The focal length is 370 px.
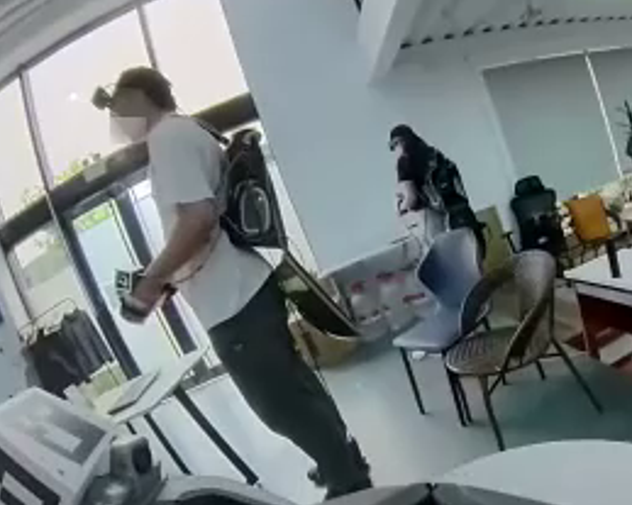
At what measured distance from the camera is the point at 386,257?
11.666 feet

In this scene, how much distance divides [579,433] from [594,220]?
3.018 m

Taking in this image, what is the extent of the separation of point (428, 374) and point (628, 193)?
157.60 inches

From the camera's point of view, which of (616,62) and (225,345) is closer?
(225,345)

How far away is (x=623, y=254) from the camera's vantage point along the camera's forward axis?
1.327 m

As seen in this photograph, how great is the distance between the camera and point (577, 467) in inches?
12.51

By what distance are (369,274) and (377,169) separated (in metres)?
1.154

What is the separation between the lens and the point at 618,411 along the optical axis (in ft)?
3.411

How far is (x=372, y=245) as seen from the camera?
391.7cm

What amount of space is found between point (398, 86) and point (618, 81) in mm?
3042

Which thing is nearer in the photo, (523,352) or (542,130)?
(523,352)

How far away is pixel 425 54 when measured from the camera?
3833 millimetres

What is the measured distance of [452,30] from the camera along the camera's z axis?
3586 mm

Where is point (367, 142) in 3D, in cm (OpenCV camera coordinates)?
(50.4, -117.0, 391.3)

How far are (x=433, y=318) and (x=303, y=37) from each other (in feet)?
11.227

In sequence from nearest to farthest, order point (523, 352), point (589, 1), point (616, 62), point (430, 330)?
point (523, 352) → point (430, 330) → point (589, 1) → point (616, 62)

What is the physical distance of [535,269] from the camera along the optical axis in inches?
48.01

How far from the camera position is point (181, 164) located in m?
1.150

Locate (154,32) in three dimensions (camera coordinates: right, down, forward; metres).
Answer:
(-1.983, -2.543, 4.204)

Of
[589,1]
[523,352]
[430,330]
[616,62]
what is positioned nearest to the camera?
[523,352]

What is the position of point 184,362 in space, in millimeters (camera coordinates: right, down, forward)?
(-632, 492, 1732)

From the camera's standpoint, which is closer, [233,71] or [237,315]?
[237,315]

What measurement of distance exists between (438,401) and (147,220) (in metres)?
3.808
